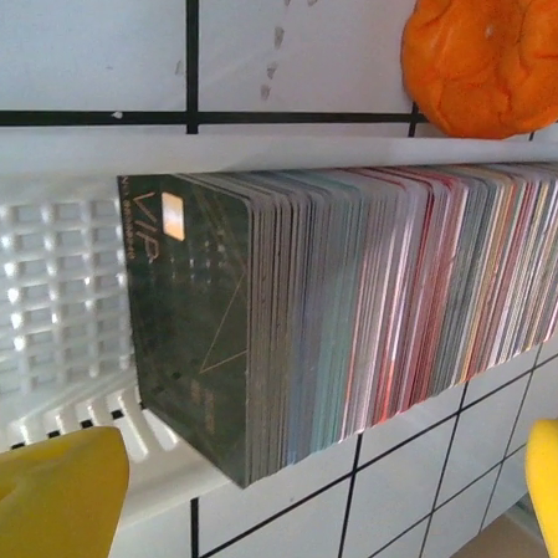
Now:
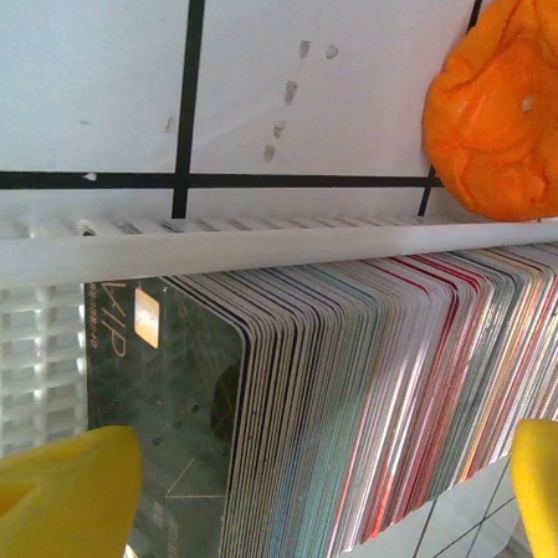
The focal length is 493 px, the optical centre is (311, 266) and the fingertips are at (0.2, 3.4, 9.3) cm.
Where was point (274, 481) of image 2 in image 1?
[287, 347]
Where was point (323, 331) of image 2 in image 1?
[315, 212]
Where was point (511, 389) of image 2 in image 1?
[499, 293]
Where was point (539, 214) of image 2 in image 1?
[508, 130]
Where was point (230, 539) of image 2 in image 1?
[255, 395]
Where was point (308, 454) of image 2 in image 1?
[314, 326]
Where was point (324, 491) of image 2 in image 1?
[333, 365]
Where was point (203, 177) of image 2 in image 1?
[210, 114]
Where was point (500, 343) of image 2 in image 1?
[481, 244]
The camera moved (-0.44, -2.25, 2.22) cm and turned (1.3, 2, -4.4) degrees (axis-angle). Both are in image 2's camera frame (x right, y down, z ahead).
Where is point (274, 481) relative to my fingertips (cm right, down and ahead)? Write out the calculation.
Match in image 1: (287, 347)
Lens distortion: small
Corrected for the turn = (287, 347) rotated by (-1.3, -2, 4.4) degrees = (263, 356)
Shift in y = 356 - 481 = -125 px
Pixels from centre = 356 - 266 = 90 px
Depth = (focal length * move down - pixels from centre * move ahead) / shift = (493 * (-2.25) - 90 * 2.22) / (-125) = (-1109.25 - 199.8) / (-125) = -1309.05 / (-125) = 10.5 cm
Right of the camera = (x - centre x) * depth / focal length = (274 - 311) * 10.5 / 493 = -0.8 cm
Down from the camera = (y - centre y) * depth / focal length = (481 - 266) * 10.5 / 493 = 4.6 cm
From the fingertips = (right, down, depth) - fingertips = (-0.8, 4.6, 10.5) - (0.2, 3.4, 9.3) = (-1.0, 1.2, 1.2) cm
Would closing now pinch that exact spot? maybe
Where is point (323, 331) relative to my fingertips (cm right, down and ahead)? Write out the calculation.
Match in image 1: (315, 212)
Lens distortion: small
Corrected for the turn = (315, 212) rotated by (-1.3, -2, 4.4) degrees = (302, 223)
Shift in y = 223 - 331 = -108 px
Pixels from centre = 223 - 266 = -43 px
Depth = (focal length * move down - pixels from centre * move ahead) / shift = (493 * (-2.25) - (-43) * 2.22) / (-108) = (-1109.25 - (-95.46)) / (-108) = -1013.79 / (-108) = 9.4 cm
Right of the camera = (x - centre x) * depth / focal length = (323 - 311) * 9.4 / 493 = 0.2 cm
Down from the camera = (y - centre y) * depth / focal length = (331 - 266) * 9.4 / 493 = 1.2 cm
From the fingertips = (right, down, depth) - fingertips = (0.2, 1.2, 9.4) - (0.2, 3.4, 9.3) = (0.0, -2.2, 0.1) cm
Would closing now pinch that exact spot? no
